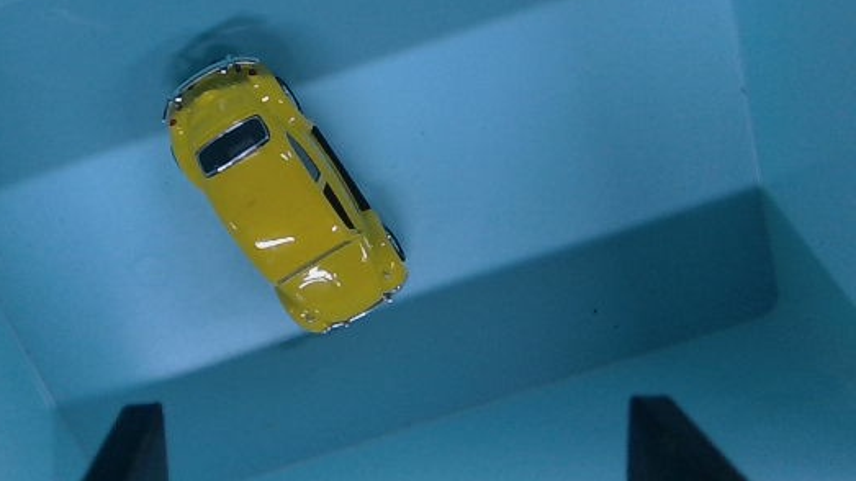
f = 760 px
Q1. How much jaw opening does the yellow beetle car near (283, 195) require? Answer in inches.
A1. Something like 1.7 in.

